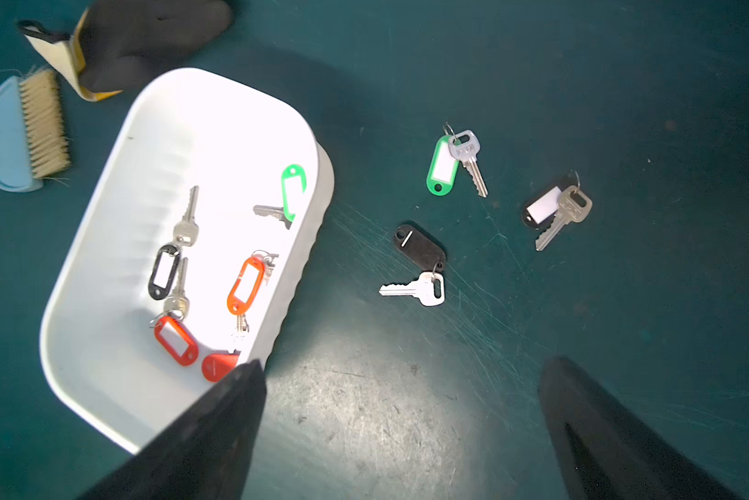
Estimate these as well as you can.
If the green-tagged key at 442,167 should be pushed toward the green tag at 293,190, do the fingers go on its left or right side in the camera image?
right

Suppose a straight sweep across the picture passes the green-tagged key at 442,167 and then the black tag at 164,273. Does it end on the right or left side?
left

Which direction, right or left, should a viewer glance to move from the green tag at 293,190 over to the black tag at 164,273 in this picture?
left

